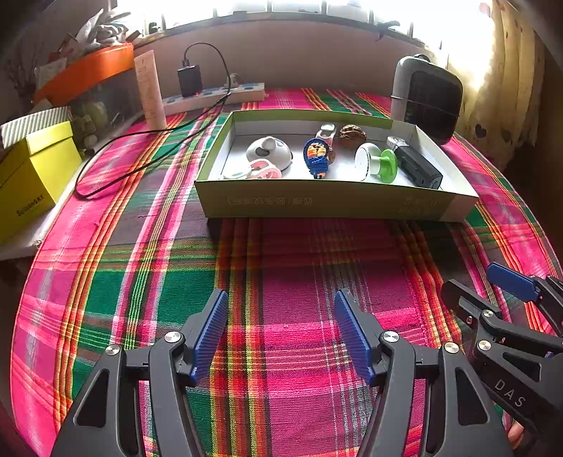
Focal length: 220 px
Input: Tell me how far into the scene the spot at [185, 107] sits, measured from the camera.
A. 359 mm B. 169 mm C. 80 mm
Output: A
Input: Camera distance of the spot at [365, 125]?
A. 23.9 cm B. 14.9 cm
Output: A
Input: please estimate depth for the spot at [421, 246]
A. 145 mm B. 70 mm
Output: A
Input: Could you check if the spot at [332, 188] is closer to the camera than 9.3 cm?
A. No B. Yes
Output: A
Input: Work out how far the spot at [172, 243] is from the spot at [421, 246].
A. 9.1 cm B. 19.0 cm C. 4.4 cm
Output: B
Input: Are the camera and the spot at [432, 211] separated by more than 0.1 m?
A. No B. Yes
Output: B
